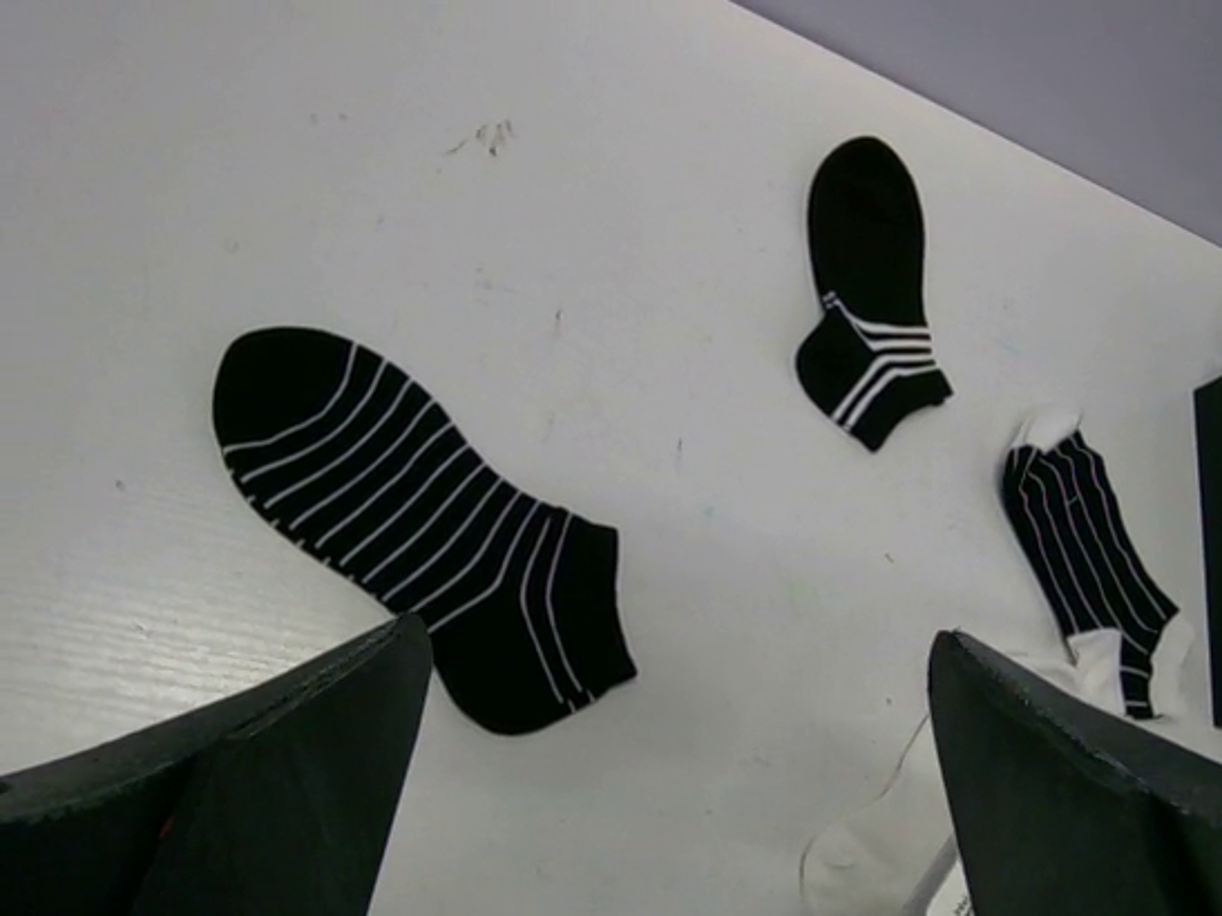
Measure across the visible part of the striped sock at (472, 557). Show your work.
True size ≈ 20.8 cm
Edges: (244, 337), (609, 689)
Size in pixels = √((609 − 244)² + (689 − 337)²) = 507 px
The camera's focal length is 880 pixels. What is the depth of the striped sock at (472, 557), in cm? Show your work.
Distance from the camera = focal length × true size / size in pixels = 880 × 20.8 / 507 = 36.1 cm
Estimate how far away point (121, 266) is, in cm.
35.4
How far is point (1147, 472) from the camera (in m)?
0.56
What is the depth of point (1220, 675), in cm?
52.7
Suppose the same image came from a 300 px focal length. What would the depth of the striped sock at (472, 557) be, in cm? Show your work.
Distance from the camera = focal length × true size / size in pixels = 300 × 20.8 / 507 = 12.3 cm
